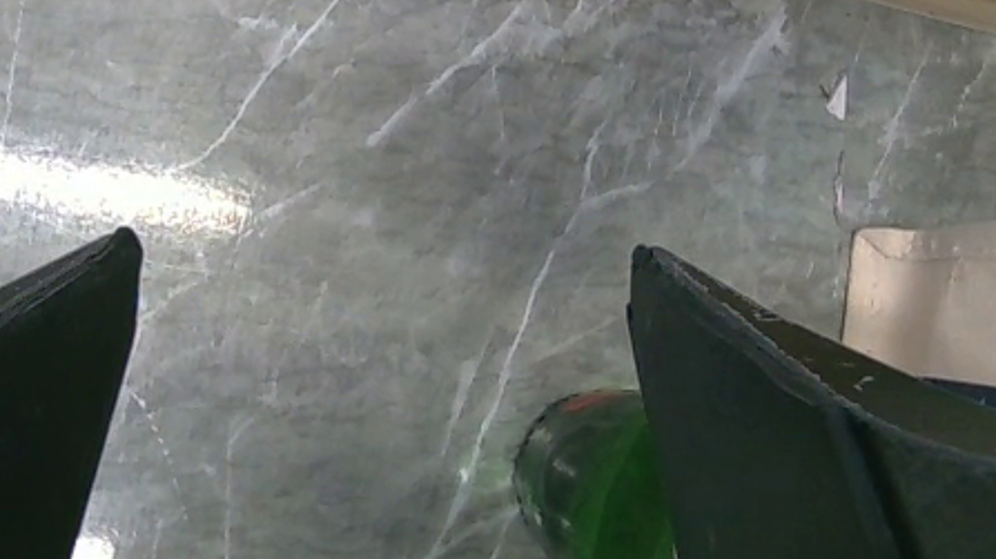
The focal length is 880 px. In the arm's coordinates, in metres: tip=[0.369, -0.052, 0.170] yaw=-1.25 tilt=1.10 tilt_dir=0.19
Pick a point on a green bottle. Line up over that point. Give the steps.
Green bottle: at (584, 471)
Where the gripper would land: (290, 298)
Error right in the picture ~ 0.080 m
Error up in the picture ~ -0.050 m
Picture right, in the arm's axes = (cos(yaw), sin(yaw)) = (cos(-1.25), sin(-1.25)) = (0.315, -0.949)
Picture up, in the arm's axes = (-sin(yaw), cos(yaw)) = (0.949, 0.315)
Move = error right * picture right + error up * picture up = 0.080 * (0.315, -0.949) + (-0.050) * (0.949, 0.315) = (-0.022, -0.092) m
New position = tip + move = (0.369, -0.052) + (-0.022, -0.092) = (0.347, -0.144) m
Distance to move = sqrt((-0.022)**2 + (-0.092)**2) = 0.095 m
Already lined up (within 0.02 m)? 0.095 >= 0.02, so no
